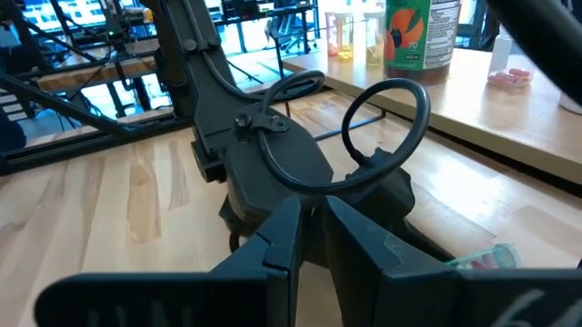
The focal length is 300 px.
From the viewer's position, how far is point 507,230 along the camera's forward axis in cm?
30.3

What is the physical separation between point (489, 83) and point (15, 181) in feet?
2.38

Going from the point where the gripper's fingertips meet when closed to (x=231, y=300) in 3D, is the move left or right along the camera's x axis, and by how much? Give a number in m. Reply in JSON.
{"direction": "left", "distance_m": 0.017}

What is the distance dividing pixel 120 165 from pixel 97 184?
5.7 centimetres

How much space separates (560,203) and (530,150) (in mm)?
230

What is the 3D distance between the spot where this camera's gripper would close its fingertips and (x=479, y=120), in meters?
0.17

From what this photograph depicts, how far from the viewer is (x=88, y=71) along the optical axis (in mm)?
1397

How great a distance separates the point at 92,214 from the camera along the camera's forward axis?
0.41 m

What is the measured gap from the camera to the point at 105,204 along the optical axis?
427mm

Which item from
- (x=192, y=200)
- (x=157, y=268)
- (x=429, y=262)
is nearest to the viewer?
(x=429, y=262)

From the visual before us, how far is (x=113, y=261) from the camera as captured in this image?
32.8cm

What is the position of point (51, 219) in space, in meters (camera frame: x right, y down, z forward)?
(-0.335, 0.083, 0.411)

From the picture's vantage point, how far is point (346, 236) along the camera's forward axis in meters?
0.08

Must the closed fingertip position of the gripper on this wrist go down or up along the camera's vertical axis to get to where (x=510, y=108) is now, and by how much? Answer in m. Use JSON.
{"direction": "up", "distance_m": 0.058}

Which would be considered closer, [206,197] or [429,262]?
[429,262]

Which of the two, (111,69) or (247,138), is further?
(111,69)

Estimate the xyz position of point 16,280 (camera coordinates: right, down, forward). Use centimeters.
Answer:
(-29.8, 13.2, 32.0)

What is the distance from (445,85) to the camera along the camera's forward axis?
0.28 m

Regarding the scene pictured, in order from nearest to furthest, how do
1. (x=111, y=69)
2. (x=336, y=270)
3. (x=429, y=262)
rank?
(x=429, y=262), (x=336, y=270), (x=111, y=69)

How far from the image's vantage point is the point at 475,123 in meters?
0.20

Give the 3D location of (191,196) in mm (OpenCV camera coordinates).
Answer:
(-140, 52, 421)

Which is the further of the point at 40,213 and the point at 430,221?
the point at 40,213

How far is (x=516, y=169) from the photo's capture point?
38.9 centimetres

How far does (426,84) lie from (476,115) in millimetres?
77

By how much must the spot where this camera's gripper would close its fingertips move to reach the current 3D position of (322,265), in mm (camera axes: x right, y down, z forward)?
(17, 67, 131)

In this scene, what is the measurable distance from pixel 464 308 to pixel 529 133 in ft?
0.66

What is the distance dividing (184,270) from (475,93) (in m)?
0.33
